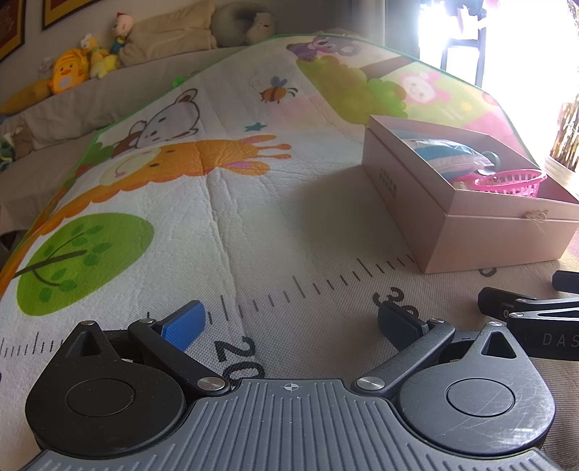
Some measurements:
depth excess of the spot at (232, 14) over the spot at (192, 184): 0.63 m
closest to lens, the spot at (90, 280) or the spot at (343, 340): the spot at (343, 340)
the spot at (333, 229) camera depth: 0.22 m
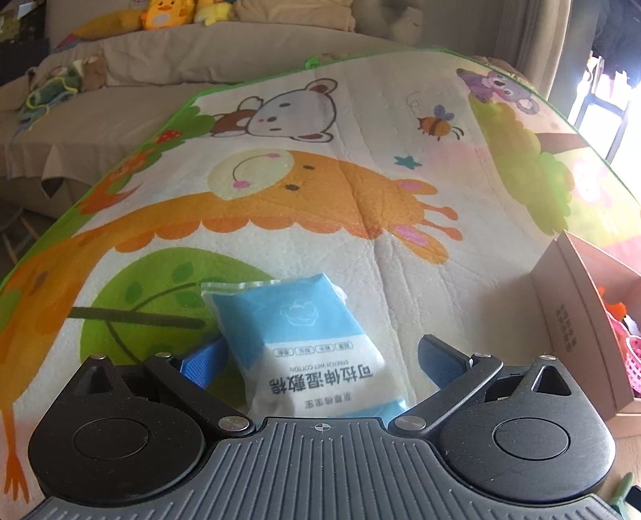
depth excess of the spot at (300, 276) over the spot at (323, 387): 0.11 m
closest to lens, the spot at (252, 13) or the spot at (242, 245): the spot at (242, 245)
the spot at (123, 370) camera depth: 0.08 m
